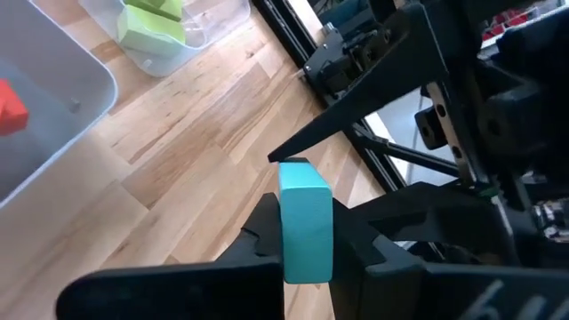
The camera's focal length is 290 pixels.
[INFO] pixel (356, 264) distance from viewpoint: 6 cm.
[INFO] straight-line distance pixel (378, 250) to pixel (32, 166): 27 cm.
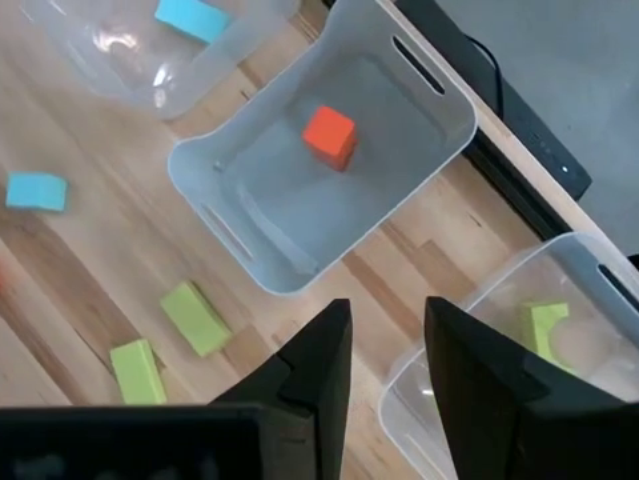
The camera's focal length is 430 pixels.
[INFO] pixel (80, 75) distance from viewpoint: 43 cm.
[INFO] straight-line distance pixel (80, 75) to pixel (63, 412): 47 cm.
